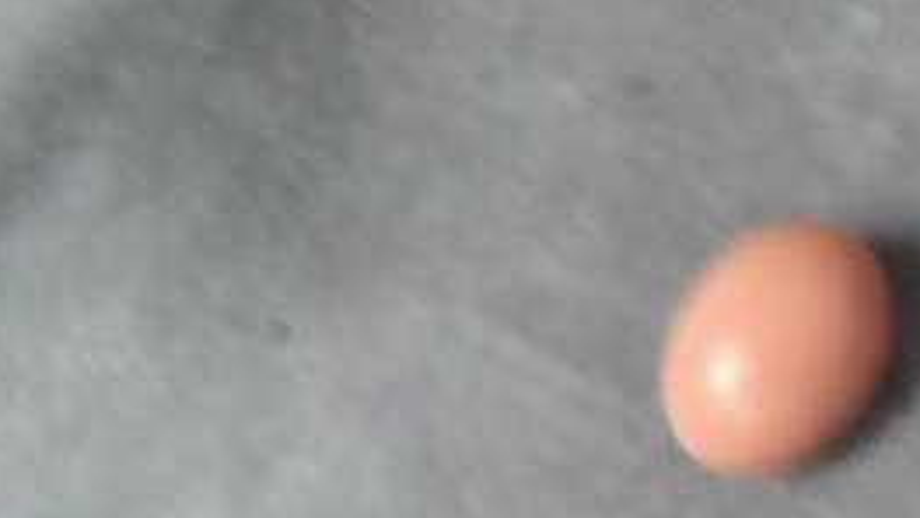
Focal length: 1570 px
- true width of the egg: 2 inches
